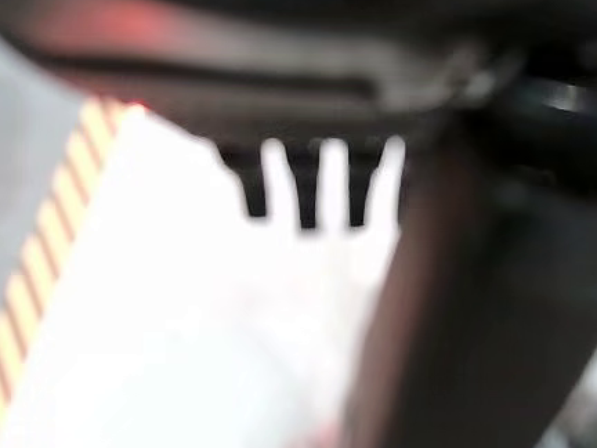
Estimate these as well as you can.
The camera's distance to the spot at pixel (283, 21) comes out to 4.7 cm.
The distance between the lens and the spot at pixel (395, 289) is 6.8 cm.
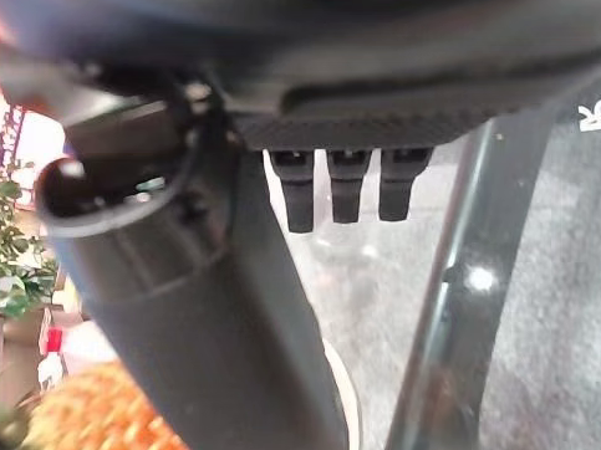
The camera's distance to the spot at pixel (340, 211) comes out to 14.7 cm.
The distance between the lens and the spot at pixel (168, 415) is 6.5 cm.
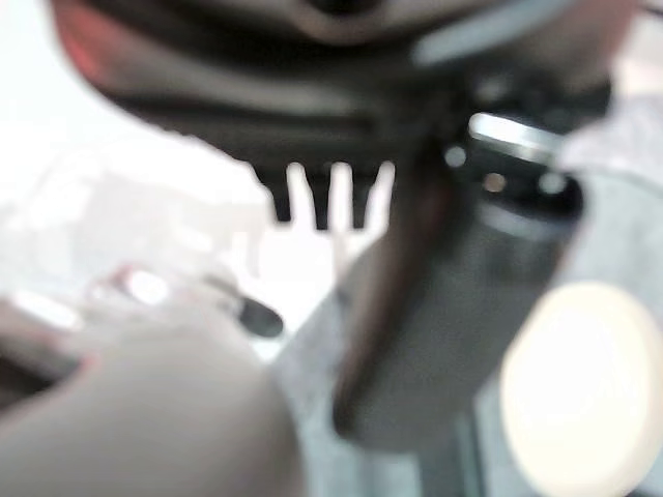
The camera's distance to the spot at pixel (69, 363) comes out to 13.2 cm.
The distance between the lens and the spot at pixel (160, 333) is 14.7 cm.
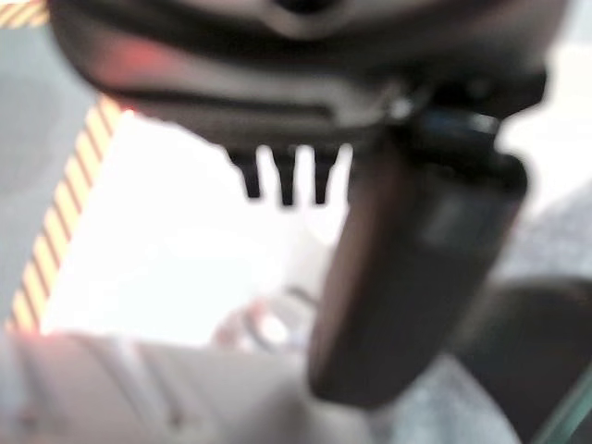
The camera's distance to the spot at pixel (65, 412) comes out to 9.6 cm.
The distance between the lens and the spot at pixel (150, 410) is 11.0 cm.
